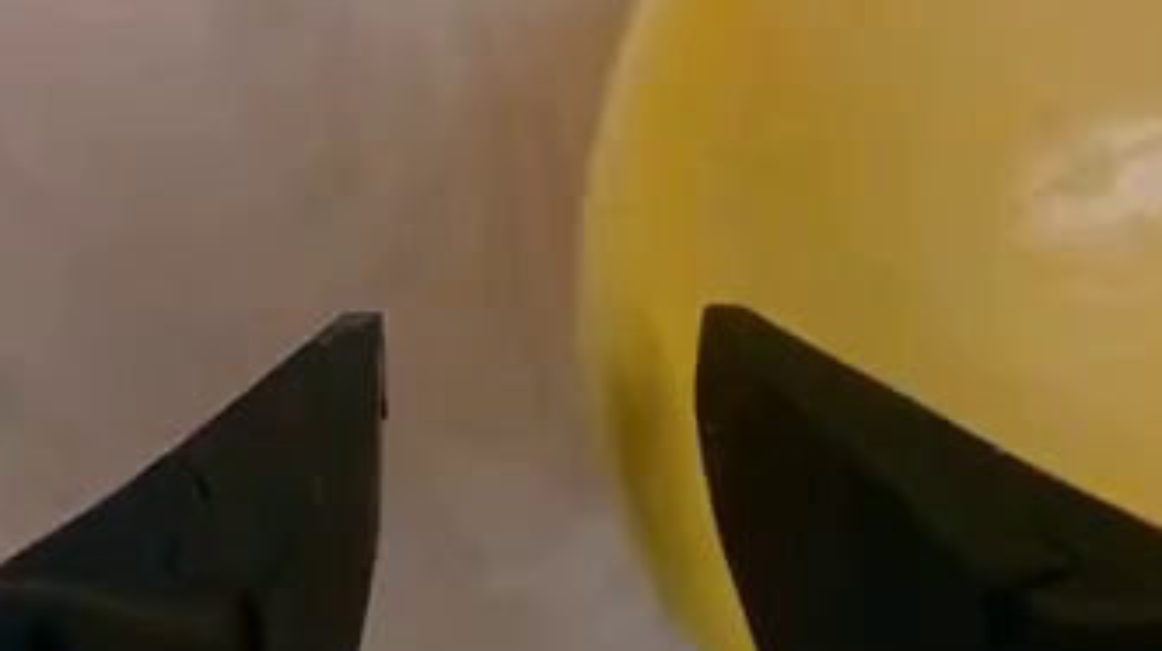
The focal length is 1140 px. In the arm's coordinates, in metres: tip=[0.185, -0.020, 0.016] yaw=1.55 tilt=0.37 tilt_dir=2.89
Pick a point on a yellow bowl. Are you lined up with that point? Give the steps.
Yellow bowl: at (1072, 113)
Going straight down, the gripper lands at: (497, 321)
Gap right in the picture ≈ 0.063 m
Gap up in the picture ≈ 0.024 m
Picture right, in the arm's axes = (cos(yaw), sin(yaw)) = (cos(1.55), sin(1.55)) = (0.021, 1.000)
Picture up, in the arm's axes = (-sin(yaw), cos(yaw)) = (-1.000, 0.021)
Move = gap right × picture right + gap up × picture up = 0.063 × (0.021, 1.000) + 0.024 × (-1.000, 0.021) = (-0.023, 0.064) m
Goal = tip + move = (0.185, -0.020) + (-0.023, 0.064) = (0.162, 0.044) m
Length of the move = √((-0.023)² + 0.064²) = 0.068 m
Lined up (within 0.02 m)? 0.068 ≥ 0.02, so no
